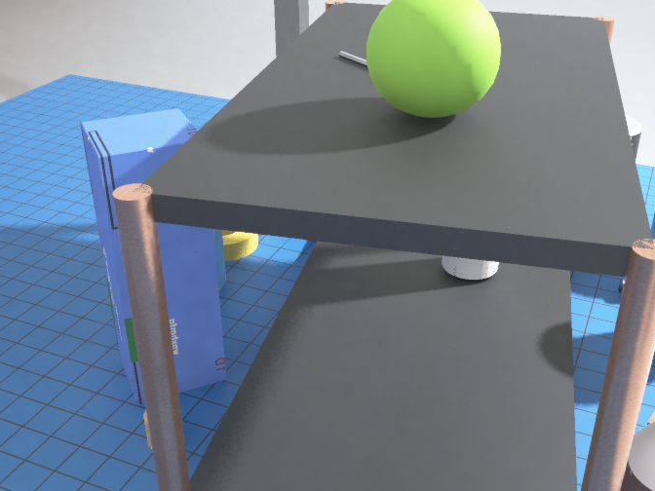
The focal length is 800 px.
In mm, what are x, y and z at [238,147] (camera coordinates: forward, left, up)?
(453, 50, 55)

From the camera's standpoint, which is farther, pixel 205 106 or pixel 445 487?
pixel 205 106

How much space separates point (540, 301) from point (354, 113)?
1.000 feet

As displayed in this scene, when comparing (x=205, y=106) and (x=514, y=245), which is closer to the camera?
(x=514, y=245)

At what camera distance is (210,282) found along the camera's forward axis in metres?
0.595

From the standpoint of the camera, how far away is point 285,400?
0.598 metres

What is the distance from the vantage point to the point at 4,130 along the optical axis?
1.123 m

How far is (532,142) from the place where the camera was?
458 mm

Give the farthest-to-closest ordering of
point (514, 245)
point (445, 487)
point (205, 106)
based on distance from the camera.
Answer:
point (205, 106) > point (445, 487) > point (514, 245)

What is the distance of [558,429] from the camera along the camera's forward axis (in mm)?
568

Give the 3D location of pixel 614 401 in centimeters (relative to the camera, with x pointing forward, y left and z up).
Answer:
(38.3, -14.0, -7.6)

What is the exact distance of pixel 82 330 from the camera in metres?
0.706

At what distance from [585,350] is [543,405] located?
108mm

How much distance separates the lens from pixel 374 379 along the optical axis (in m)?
0.618

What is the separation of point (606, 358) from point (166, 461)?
1.248 feet

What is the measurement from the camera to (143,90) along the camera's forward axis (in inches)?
50.10

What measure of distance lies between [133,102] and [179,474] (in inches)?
33.05

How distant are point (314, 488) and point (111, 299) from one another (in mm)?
227

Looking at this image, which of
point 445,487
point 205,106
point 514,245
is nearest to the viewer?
point 514,245

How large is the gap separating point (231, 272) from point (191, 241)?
8.60 inches

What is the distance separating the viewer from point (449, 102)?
46.3cm

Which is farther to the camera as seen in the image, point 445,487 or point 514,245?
point 445,487

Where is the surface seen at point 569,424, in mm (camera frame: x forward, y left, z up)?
(572, -176, -130)
